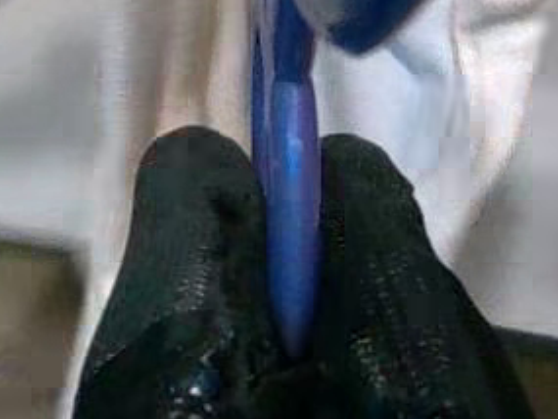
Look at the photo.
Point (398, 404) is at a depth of 6 cm.
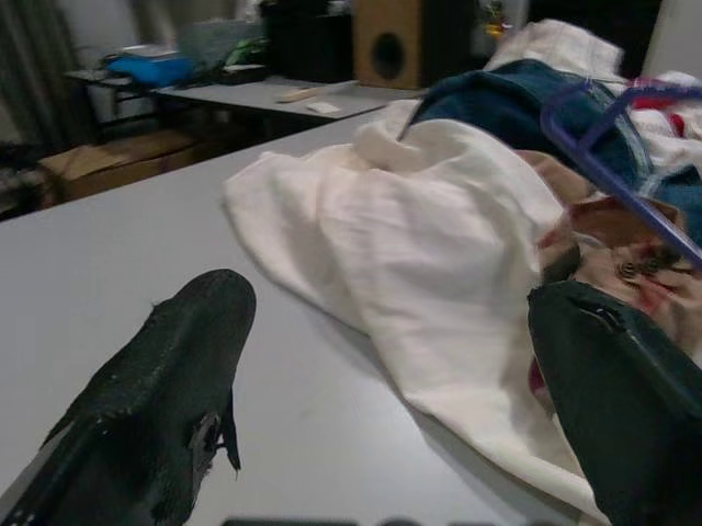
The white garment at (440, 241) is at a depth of 30 cm.
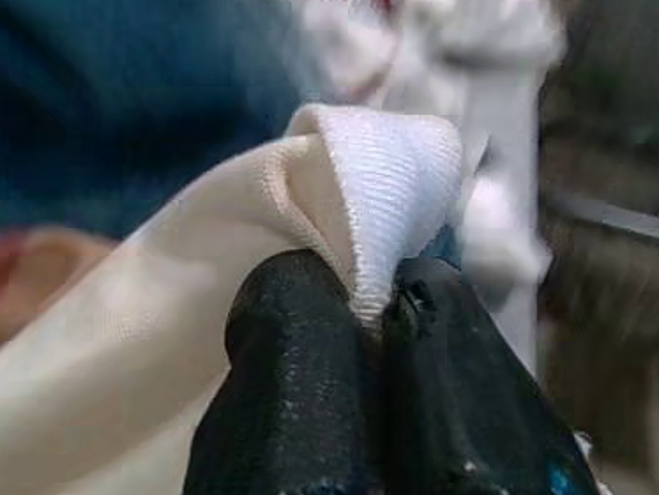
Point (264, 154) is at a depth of 10 cm.
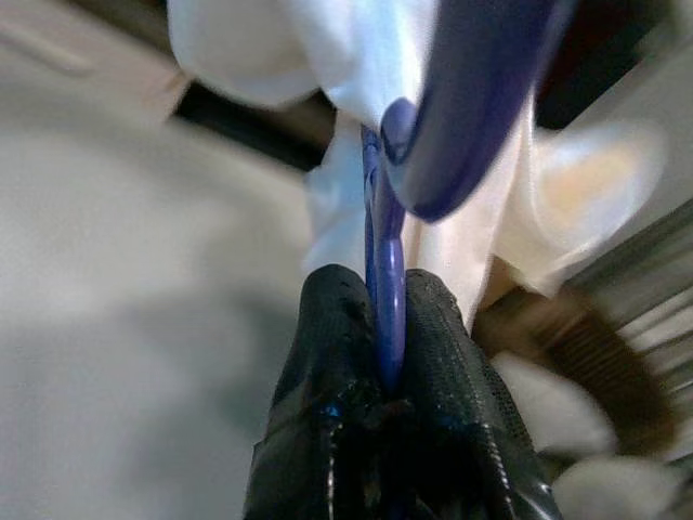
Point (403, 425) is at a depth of 6 cm.
